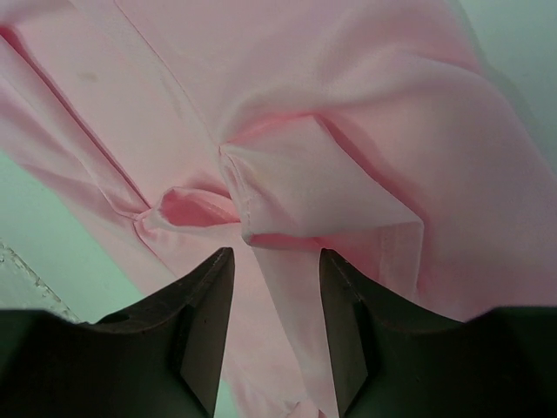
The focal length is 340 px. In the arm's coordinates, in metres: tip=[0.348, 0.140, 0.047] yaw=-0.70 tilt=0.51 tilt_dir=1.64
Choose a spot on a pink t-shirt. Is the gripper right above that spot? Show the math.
Pink t-shirt: at (322, 192)
Spot straight below the gripper: (283, 243)
Gap right in the image ≈ 0.015 m
Gap up in the image ≈ 0.024 m
Image right, in the arm's axes = (cos(yaw), sin(yaw)) = (cos(-0.70), sin(-0.70)) = (0.765, -0.644)
Image up, in the arm's axes = (-sin(yaw), cos(yaw)) = (0.644, 0.765)
Move = gap right * image right + gap up * image up = 0.015 * (0.765, -0.644) + 0.024 * (0.644, 0.765) = (0.027, 0.009) m
Target = tip + move = (0.348, 0.140) + (0.027, 0.009) = (0.375, 0.149) m
Length of the move = sqrt(0.027^2 + 0.009^2) = 0.028 m
Lined up (within 0.02 m)? 0.028 >= 0.02, so no
